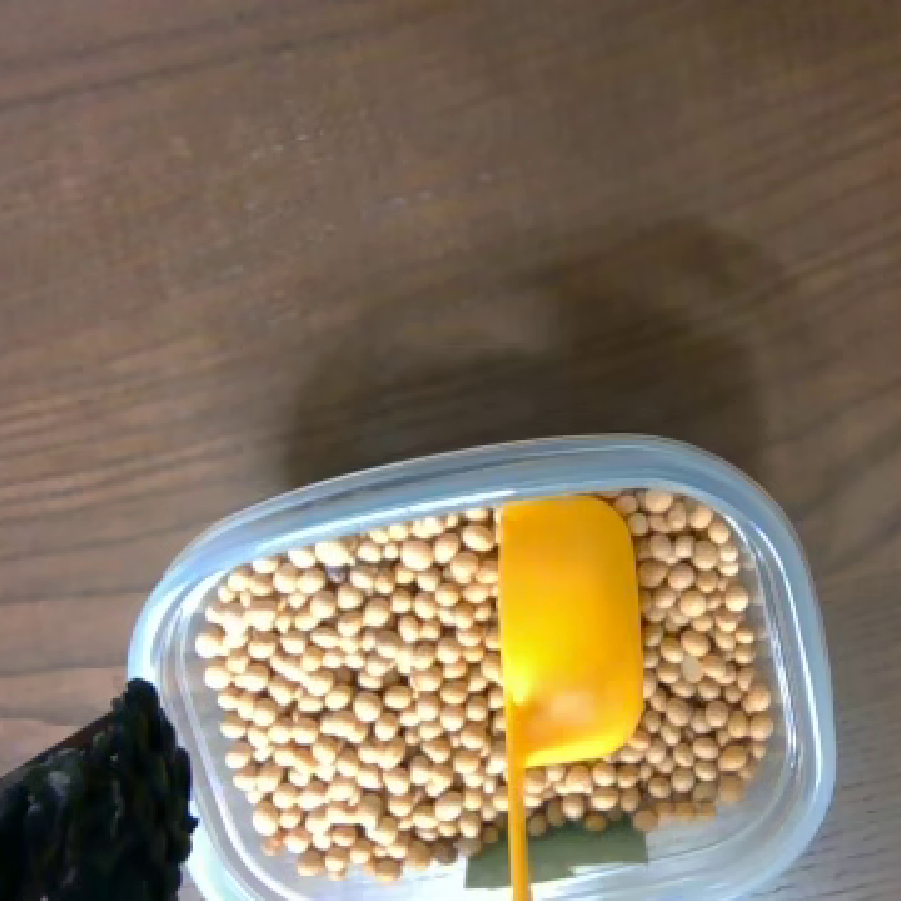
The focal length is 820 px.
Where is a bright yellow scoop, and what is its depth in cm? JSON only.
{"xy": [571, 591], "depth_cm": 19.0}
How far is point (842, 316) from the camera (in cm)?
24.1
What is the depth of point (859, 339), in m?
0.242
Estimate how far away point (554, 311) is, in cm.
24.3
